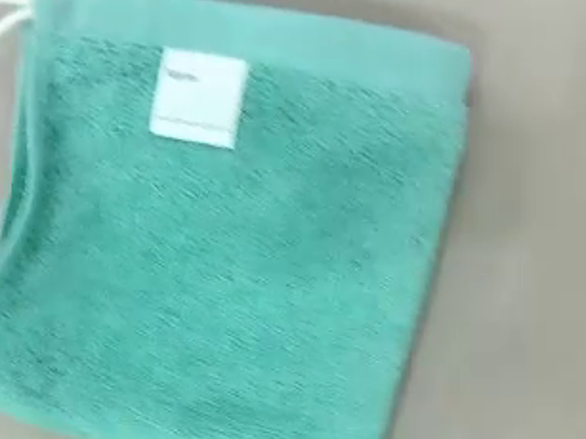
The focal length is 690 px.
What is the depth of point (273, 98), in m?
0.227
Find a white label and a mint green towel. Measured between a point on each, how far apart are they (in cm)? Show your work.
White label: pixel (197, 100), depth ≈ 23.4 cm
Mint green towel: pixel (201, 308), depth ≈ 25.2 cm
Gap in the image plane ≈ 7.3 cm
Depth gap = 25.2 - 23.4 = 1.8 cm
Straight-line distance = √(gap in the image plane² + depth gap²) = √(7.3² + 1.8²) = 7.5 cm
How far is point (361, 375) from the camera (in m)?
0.242
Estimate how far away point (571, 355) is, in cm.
23.0
